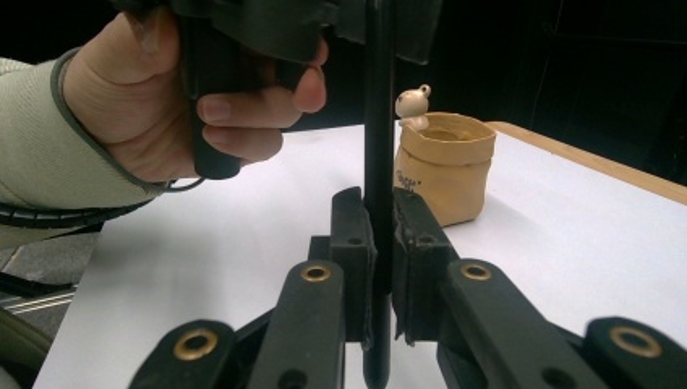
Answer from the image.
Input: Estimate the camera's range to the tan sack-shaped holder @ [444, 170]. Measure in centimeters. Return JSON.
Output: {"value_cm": 26.6}
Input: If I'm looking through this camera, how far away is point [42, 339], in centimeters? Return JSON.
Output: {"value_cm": 33.0}
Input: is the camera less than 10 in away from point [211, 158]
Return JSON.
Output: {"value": true}
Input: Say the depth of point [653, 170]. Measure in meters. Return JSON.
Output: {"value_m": 1.222}
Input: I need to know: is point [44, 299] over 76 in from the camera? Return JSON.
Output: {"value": false}
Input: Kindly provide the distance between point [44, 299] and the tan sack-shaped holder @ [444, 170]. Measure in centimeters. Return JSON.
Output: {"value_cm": 141.2}
